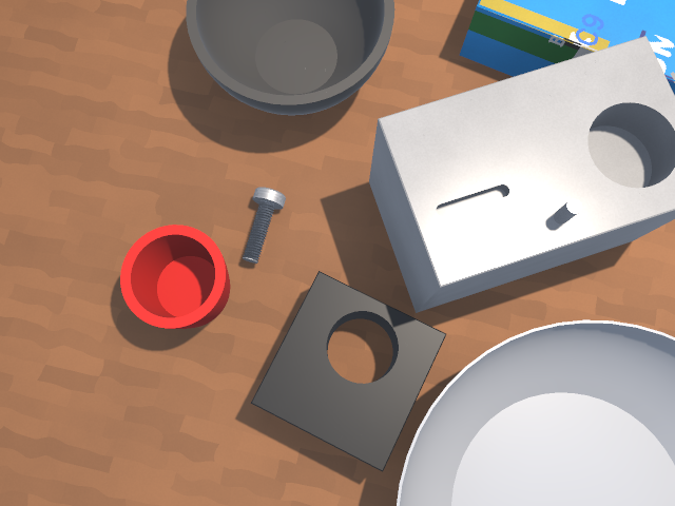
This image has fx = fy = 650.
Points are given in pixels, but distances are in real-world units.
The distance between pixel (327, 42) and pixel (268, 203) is 92 millimeters.
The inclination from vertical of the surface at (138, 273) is 5 deg.
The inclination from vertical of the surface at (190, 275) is 90 deg.
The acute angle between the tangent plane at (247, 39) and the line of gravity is 44 deg.
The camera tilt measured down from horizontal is 78 deg.
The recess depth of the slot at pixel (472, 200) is 5 millimeters.
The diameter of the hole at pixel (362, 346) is 31 millimeters.
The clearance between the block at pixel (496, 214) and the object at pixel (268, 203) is 42 millimeters.
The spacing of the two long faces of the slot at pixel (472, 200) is 5 millimeters.
